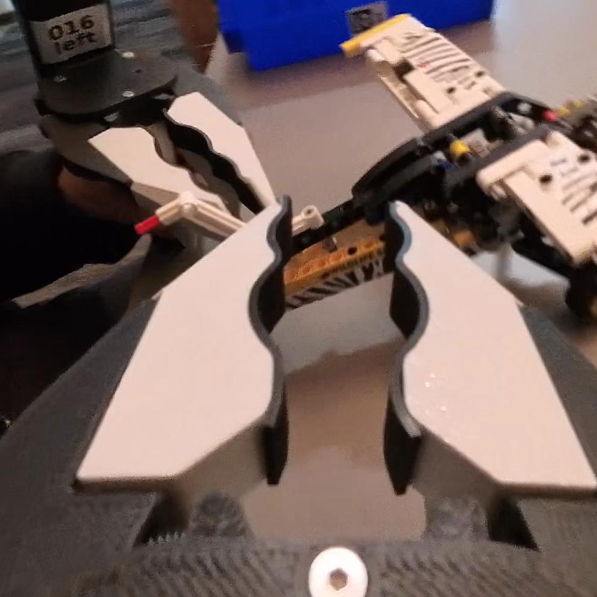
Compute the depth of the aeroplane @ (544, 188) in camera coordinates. about 6in
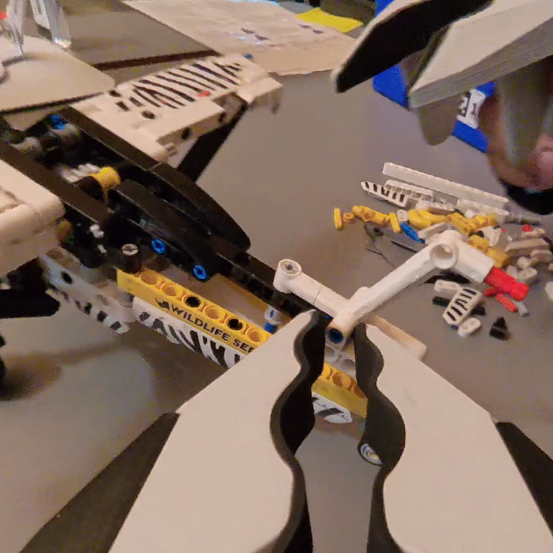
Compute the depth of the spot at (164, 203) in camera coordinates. about 7in
